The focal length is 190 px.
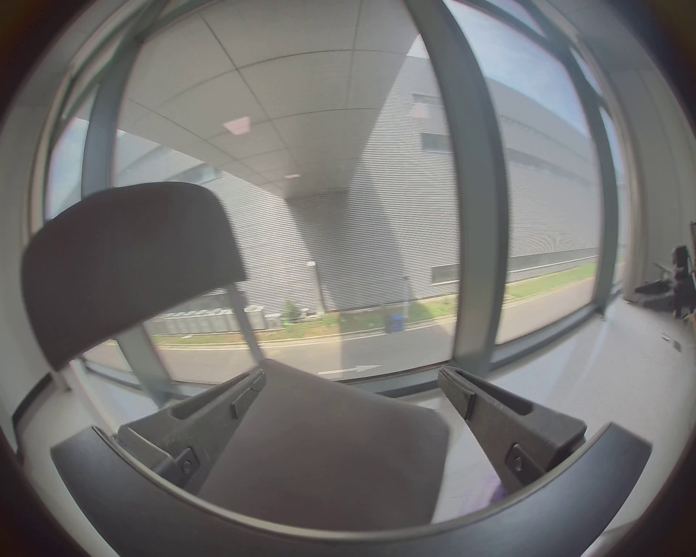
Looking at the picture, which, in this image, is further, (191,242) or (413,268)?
(413,268)

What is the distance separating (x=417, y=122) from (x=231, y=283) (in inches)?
24.44

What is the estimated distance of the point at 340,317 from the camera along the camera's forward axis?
1.916ft

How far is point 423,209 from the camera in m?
0.503

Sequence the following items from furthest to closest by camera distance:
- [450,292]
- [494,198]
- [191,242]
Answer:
[450,292] → [494,198] → [191,242]

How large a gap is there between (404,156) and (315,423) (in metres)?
0.622

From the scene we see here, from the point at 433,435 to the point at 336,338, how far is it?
457 millimetres

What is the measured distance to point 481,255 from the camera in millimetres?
481

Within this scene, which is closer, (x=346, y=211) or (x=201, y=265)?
(x=201, y=265)

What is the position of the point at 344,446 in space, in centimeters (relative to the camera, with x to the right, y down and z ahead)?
(-0.5, 19.8, 17.4)

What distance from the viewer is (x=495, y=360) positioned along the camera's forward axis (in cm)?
63.0

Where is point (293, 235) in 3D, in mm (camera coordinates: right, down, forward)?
(-153, -120, 501)

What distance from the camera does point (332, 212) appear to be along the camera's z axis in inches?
19.37

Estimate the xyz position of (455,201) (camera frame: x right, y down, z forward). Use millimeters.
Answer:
(326, -235, 499)

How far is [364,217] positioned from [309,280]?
0.784 ft

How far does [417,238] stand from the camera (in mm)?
526

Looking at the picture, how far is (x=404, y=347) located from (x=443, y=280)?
27.4 centimetres

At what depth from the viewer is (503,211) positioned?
0.378 meters

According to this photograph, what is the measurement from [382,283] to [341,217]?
228mm

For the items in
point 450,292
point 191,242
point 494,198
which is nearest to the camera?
point 191,242

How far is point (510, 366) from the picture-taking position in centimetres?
62.8

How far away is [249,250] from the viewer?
1.639ft
